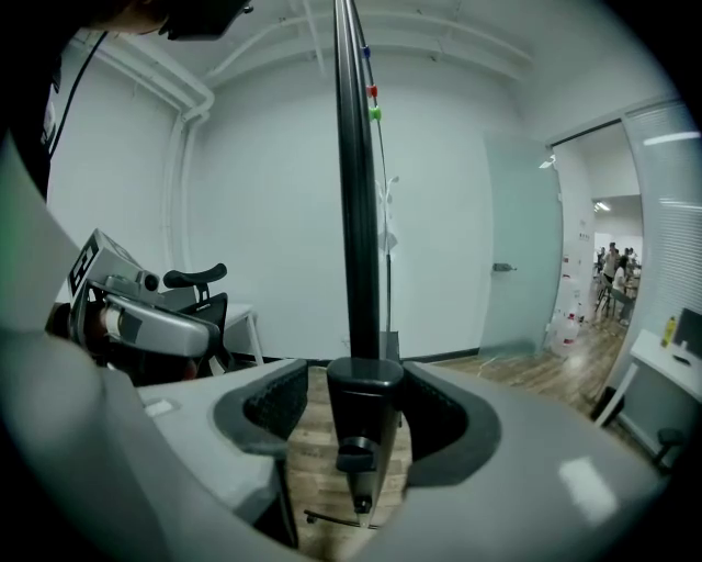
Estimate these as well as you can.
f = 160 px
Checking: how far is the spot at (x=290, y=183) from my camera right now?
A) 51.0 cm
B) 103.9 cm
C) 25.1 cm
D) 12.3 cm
B) 103.9 cm
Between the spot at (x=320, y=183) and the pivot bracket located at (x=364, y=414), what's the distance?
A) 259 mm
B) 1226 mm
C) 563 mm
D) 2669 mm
B) 1226 mm
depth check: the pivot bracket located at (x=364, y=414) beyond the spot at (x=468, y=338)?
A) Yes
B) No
B) No
